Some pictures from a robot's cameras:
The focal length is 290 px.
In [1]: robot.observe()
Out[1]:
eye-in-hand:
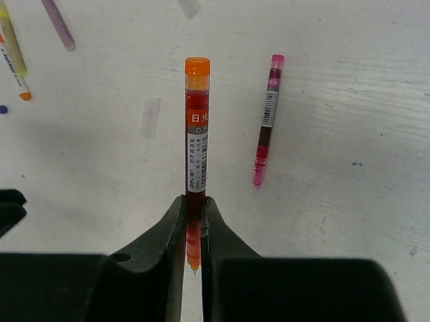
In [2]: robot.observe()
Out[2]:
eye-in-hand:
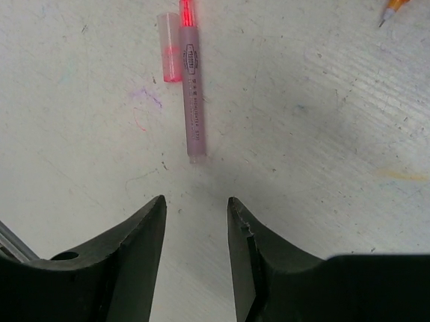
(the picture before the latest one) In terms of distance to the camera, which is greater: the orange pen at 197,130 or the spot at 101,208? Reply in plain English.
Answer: The more distant is the spot at 101,208.
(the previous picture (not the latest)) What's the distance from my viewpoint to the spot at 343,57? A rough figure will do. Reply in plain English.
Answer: I'd estimate 23 cm.
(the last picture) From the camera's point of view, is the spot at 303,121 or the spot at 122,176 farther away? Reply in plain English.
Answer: My answer is the spot at 122,176.
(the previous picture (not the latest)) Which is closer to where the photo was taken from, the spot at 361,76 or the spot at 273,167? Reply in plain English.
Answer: Going with the spot at 361,76.
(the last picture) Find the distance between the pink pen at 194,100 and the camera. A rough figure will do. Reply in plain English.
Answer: Approximately 18 cm.
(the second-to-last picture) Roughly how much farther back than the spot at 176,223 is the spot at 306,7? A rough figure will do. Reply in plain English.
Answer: 13 cm behind.
